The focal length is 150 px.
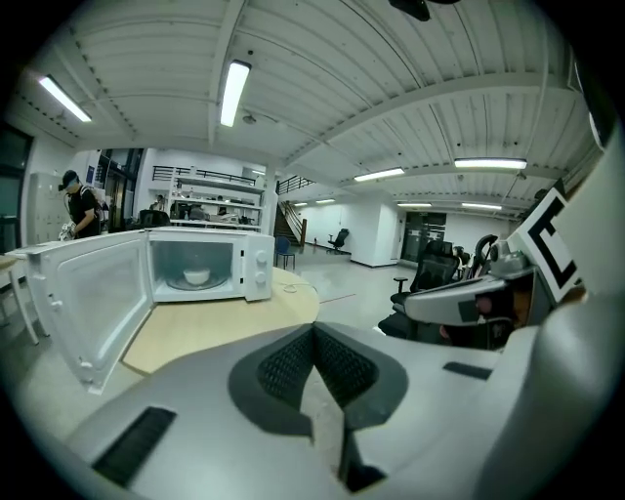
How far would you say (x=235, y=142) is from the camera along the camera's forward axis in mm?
2657

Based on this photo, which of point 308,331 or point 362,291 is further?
point 362,291

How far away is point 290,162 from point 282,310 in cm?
384.2

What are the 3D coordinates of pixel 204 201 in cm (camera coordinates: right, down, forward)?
(-213.5, -98.2, 248.7)

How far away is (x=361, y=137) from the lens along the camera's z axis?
224.8 centimetres

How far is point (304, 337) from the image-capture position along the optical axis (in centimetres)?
8.6

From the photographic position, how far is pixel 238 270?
50.0cm

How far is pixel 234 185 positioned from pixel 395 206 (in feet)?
17.967

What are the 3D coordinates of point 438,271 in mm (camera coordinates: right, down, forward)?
(1501, 250, 1425)

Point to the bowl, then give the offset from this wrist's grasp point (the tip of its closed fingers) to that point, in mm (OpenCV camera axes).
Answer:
(195, 277), offset (-427, 44, 340)

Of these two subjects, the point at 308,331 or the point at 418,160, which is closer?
the point at 308,331

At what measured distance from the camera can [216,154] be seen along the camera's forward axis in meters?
2.698

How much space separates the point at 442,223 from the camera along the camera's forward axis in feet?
14.537

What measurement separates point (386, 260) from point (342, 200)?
294.9cm

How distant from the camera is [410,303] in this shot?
137 mm

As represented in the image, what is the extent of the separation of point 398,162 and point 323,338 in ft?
13.105

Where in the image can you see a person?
(78, 204)

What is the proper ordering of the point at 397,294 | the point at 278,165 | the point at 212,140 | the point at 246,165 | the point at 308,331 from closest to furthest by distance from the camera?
the point at 308,331
the point at 397,294
the point at 212,140
the point at 278,165
the point at 246,165

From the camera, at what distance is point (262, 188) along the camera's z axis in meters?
3.119
